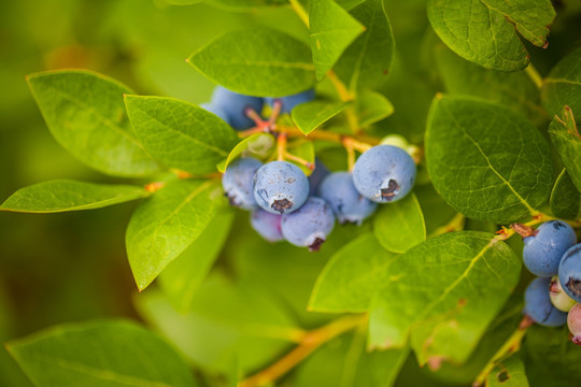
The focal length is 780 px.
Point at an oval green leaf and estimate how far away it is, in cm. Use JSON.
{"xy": [486, 159], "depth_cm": 16.5}
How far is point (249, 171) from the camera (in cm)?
18.5
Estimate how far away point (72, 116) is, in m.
0.20
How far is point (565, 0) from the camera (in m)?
0.21
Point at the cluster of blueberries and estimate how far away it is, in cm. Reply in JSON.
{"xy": [313, 192], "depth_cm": 19.4}
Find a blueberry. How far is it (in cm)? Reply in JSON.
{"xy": [384, 173], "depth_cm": 17.6}
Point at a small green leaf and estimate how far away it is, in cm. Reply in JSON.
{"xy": [443, 295], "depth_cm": 16.2}
